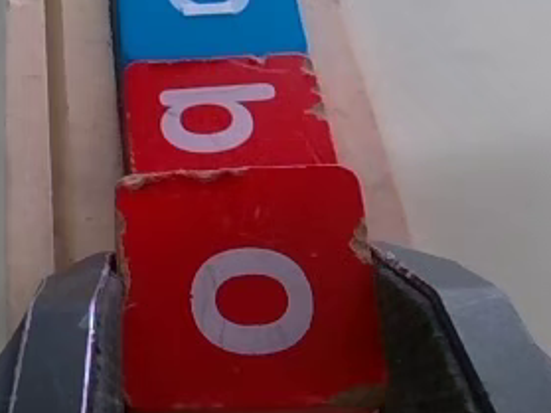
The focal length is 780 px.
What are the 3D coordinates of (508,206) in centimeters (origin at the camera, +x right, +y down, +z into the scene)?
(3.7, 0.0, 13.2)

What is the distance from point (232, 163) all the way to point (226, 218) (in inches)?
0.69

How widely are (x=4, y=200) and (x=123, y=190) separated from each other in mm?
25

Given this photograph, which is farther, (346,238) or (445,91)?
(445,91)

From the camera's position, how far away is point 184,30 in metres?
0.127

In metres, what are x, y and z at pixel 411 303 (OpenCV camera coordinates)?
(0.014, 0.010, 0.083)

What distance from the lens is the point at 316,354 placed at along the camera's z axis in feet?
0.296

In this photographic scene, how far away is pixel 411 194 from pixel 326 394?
5.1 cm

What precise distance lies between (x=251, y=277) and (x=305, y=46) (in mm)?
49

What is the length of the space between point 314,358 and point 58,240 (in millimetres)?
44

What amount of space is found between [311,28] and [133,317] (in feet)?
0.239

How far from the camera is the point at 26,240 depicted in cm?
10.9

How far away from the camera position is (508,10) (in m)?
0.159

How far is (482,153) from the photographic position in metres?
0.138

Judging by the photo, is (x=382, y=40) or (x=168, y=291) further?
(x=382, y=40)

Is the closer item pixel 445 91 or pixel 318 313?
pixel 318 313

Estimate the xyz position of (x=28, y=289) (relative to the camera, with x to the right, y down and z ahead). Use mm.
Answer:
(-34, 12, 105)

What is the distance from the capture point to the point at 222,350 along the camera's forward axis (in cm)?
8.9

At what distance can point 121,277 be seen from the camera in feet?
0.303

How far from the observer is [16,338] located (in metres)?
0.071

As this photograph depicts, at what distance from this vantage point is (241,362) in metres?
0.089
